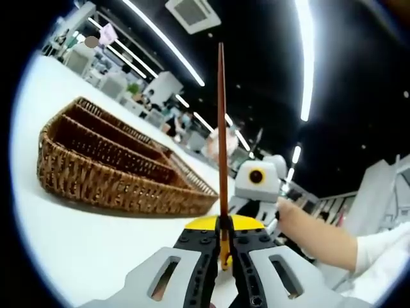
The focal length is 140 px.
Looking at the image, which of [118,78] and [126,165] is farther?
[118,78]

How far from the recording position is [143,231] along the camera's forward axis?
0.12m

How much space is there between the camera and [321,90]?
156.8 centimetres

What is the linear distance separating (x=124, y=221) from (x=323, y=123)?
3133 mm

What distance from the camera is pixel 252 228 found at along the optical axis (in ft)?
0.26

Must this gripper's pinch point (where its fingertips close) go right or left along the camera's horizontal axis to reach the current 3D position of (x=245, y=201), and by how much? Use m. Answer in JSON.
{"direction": "right", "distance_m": 0.047}

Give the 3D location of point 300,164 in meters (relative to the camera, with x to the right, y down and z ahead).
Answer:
(2.725, 0.218, 3.963)

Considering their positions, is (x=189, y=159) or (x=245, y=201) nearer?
(x=245, y=201)

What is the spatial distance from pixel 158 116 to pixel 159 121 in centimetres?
9.6

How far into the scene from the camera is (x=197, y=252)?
2.40 inches

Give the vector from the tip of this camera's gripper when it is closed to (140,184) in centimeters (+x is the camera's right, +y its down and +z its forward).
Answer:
(-8.5, -2.1, 0.8)

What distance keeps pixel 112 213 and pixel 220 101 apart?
0.532 ft

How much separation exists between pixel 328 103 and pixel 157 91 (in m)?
4.13

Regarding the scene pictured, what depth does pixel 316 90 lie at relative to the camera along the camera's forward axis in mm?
1640

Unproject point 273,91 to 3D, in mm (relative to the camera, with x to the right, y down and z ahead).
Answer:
(1143, -1382, 2446)

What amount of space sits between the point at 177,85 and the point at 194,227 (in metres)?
4.41

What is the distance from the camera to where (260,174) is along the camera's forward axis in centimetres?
20.3

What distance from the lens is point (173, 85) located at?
3.54 metres

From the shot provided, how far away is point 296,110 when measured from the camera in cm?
245.3

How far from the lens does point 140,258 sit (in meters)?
0.09

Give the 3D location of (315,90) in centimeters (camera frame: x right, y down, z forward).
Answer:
(165.6, -114.9, 167.1)

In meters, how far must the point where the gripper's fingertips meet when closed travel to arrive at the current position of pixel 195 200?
0.12

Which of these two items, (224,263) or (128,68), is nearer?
(224,263)

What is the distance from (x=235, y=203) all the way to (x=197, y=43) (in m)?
3.14

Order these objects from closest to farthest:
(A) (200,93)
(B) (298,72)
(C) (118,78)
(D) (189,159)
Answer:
(D) (189,159) → (C) (118,78) → (B) (298,72) → (A) (200,93)

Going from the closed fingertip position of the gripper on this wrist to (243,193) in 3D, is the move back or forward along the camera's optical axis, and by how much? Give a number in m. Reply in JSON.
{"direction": "forward", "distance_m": 0.091}

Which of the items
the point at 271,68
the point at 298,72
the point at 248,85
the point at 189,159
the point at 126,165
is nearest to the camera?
the point at 126,165
